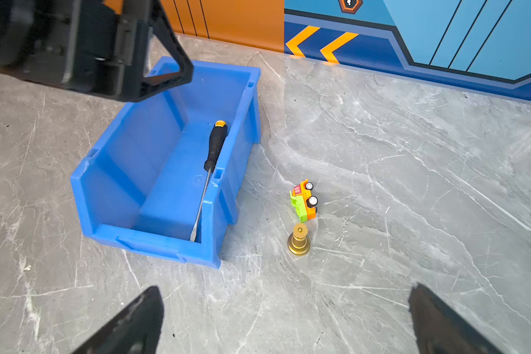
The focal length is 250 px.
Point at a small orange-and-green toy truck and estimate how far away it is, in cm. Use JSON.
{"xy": [303, 199], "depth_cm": 33.8}
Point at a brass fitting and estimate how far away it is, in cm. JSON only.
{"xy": [298, 242], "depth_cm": 31.0}
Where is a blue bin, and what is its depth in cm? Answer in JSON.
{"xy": [137, 180], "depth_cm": 34.0}
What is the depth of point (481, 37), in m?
0.465
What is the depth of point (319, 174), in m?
0.391
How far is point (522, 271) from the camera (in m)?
0.311
